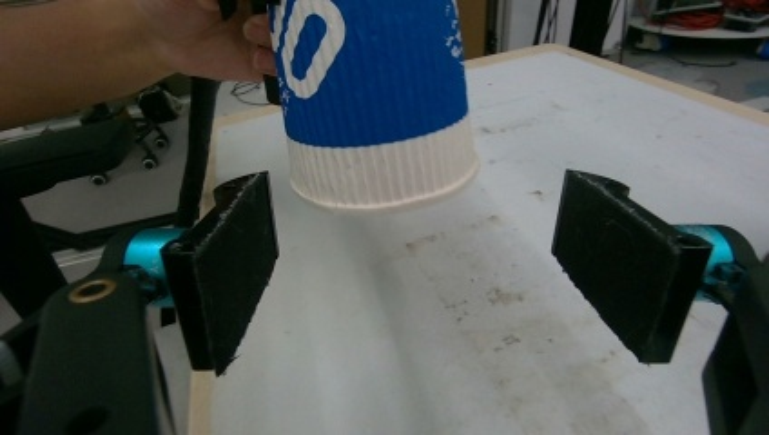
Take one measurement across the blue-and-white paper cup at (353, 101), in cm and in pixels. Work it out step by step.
Actual span ≈ 6.3 cm
Edge pixels: (284, 111), (465, 87)
Span in the image = √((465 - 284)² + (111 - 87)²) = 183 px
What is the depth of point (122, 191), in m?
1.716
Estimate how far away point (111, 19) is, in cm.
24.6
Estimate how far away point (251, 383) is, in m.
0.214
